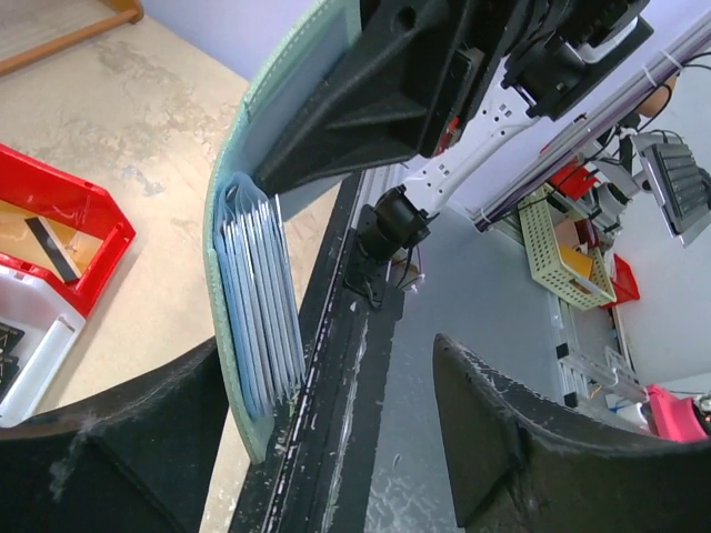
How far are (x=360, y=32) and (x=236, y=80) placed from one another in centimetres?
73.1

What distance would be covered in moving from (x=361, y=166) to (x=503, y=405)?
0.128 m

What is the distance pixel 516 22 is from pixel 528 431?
171 mm

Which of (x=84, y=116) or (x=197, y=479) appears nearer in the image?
(x=197, y=479)

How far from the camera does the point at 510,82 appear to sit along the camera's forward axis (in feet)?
1.640

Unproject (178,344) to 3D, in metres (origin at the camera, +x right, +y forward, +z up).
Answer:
(-0.206, 0.486, -0.084)

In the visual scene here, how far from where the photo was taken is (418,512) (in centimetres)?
53.1

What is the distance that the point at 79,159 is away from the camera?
21.22 inches

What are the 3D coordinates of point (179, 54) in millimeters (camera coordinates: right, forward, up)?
(-317, 746, 375)

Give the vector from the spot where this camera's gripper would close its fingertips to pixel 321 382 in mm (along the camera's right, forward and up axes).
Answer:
(-43, 411, -120)

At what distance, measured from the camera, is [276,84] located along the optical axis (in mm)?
140

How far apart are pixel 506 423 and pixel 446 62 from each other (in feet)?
0.458

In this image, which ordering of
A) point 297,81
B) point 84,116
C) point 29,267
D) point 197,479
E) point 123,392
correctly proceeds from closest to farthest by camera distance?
point 123,392 < point 197,479 < point 297,81 < point 29,267 < point 84,116

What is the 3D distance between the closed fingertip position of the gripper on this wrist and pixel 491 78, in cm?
13.4

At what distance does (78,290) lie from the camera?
0.414m

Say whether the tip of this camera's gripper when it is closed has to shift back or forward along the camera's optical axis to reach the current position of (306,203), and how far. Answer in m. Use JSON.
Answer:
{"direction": "forward", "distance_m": 0.056}

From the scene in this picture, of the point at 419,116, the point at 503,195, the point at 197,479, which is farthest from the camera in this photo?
the point at 503,195

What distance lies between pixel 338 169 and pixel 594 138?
0.781 m

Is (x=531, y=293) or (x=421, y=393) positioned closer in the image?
(x=421, y=393)

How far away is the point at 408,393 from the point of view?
2.041 ft

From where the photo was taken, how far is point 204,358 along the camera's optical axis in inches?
4.60

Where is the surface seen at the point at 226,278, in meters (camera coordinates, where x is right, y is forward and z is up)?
(-0.036, 0.115, -0.002)

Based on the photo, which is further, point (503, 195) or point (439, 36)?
point (503, 195)

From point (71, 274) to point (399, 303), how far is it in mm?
452

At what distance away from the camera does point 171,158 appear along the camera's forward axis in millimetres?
619

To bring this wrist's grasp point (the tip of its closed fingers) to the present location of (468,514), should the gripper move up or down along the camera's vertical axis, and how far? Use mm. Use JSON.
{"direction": "down", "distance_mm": 35}

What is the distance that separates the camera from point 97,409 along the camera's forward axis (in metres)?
0.080
